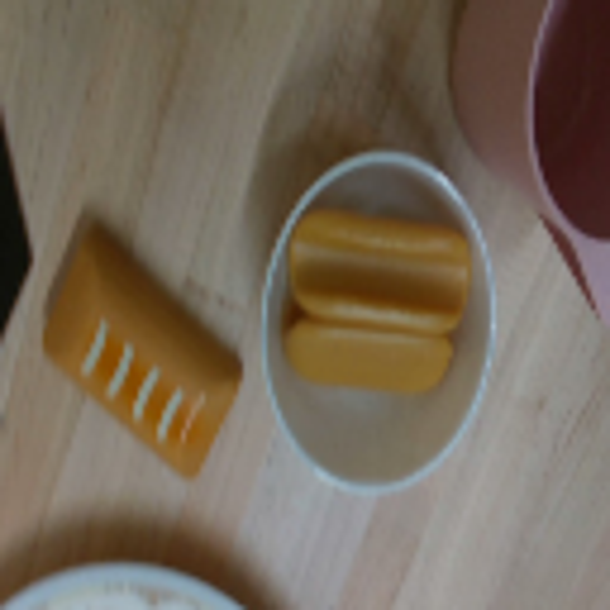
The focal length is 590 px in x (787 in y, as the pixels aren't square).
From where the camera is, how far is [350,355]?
0.867 feet

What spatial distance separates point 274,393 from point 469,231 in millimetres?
100

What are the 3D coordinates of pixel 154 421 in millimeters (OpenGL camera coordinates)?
(-66, -39, -258)

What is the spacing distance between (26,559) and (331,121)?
0.224 meters

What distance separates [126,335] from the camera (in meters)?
0.251

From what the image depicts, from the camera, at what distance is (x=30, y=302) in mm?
273

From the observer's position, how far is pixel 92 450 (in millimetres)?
290

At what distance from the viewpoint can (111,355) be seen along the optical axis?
0.252 m

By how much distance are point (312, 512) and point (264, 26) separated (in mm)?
180

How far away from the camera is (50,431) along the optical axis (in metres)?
0.287

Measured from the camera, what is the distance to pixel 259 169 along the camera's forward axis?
26.7 centimetres

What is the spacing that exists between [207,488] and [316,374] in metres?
0.080

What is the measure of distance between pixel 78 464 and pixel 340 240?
0.154 m

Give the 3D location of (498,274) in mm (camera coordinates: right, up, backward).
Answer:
(93, 11, -285)

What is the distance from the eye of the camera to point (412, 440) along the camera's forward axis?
268 mm

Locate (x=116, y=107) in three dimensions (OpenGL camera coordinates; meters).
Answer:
(-0.082, 0.064, -0.258)

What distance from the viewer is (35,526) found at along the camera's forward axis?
0.298 metres

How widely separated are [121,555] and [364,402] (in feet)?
0.456
